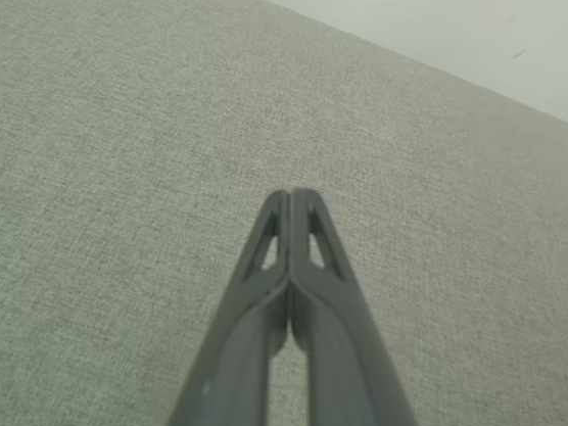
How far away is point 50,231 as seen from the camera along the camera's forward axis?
0.634ft

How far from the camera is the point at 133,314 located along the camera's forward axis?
0.183 metres

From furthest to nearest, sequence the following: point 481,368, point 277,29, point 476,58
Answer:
point 476,58, point 277,29, point 481,368

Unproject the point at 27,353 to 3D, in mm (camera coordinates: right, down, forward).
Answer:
(-84, 46, 164)

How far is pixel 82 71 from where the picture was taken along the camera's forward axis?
261mm

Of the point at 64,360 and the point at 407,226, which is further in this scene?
the point at 407,226

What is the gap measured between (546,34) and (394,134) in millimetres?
408

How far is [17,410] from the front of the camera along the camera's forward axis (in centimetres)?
15.3

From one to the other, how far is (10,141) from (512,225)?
266 millimetres

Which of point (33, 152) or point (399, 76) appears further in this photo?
point (399, 76)

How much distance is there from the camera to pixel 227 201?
0.229 metres

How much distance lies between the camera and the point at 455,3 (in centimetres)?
58.3

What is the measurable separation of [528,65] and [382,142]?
427 millimetres

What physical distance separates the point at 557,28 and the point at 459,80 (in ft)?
0.822

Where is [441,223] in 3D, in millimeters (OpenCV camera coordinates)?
(85, 5, 268)

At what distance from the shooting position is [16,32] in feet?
0.886

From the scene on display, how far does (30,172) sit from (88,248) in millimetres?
46

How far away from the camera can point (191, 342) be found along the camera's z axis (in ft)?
0.601

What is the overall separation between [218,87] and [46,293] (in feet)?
0.517

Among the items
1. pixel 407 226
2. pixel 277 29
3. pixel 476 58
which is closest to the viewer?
pixel 407 226

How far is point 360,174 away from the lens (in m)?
0.273

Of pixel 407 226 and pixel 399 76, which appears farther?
pixel 399 76

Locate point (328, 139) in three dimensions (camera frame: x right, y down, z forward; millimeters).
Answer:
(26, -43, 285)
